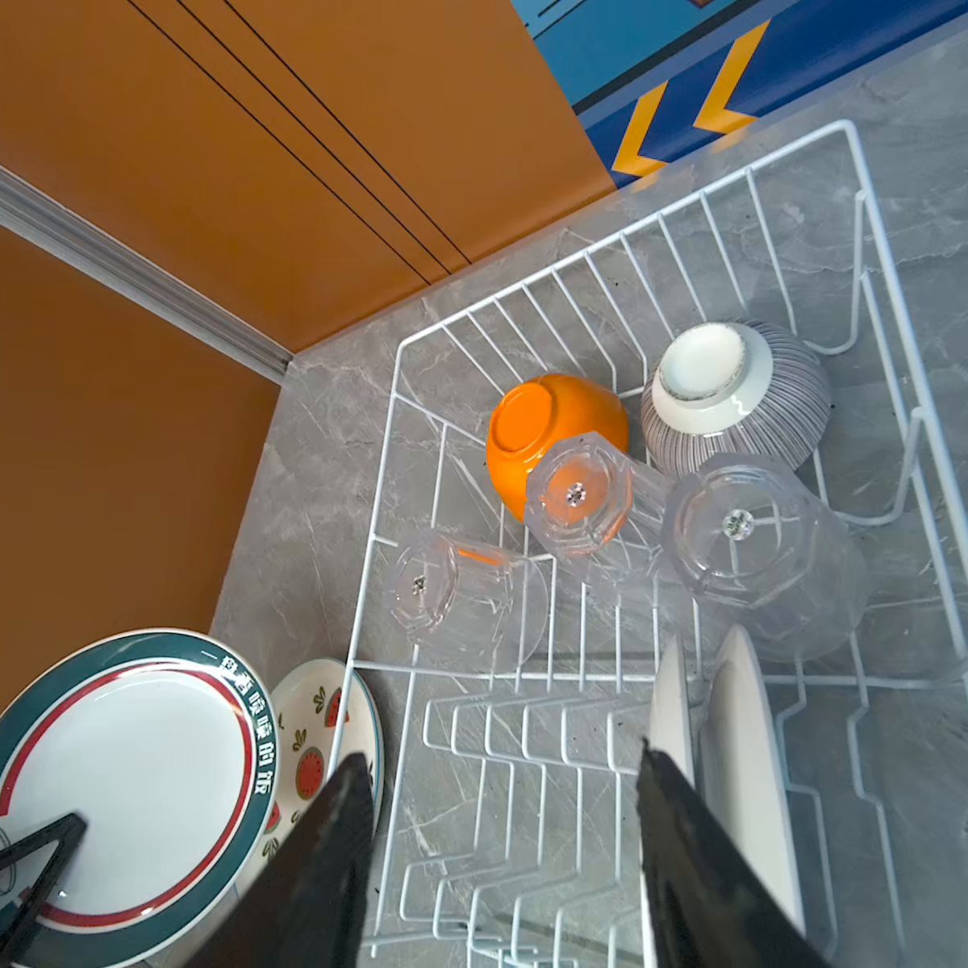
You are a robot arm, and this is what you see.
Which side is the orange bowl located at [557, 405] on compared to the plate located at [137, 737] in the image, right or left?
right
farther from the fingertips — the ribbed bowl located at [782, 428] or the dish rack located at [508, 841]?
the dish rack
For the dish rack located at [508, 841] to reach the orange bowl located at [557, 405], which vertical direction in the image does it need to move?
up
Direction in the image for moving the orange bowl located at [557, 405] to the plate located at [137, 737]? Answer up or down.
down
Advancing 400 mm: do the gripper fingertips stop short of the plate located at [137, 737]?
no
